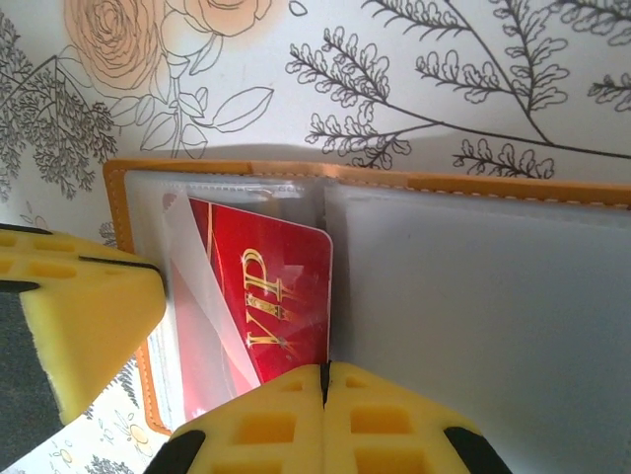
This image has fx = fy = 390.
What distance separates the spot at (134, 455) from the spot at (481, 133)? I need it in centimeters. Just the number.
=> 20.1
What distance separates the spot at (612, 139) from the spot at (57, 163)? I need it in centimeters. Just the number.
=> 16.3
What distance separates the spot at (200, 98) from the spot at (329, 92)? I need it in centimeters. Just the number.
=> 3.8
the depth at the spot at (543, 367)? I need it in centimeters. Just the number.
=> 7.6
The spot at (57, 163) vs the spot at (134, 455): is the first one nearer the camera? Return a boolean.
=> true
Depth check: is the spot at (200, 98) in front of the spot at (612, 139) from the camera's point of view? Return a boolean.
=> false
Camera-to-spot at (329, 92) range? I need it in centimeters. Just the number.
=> 8.7
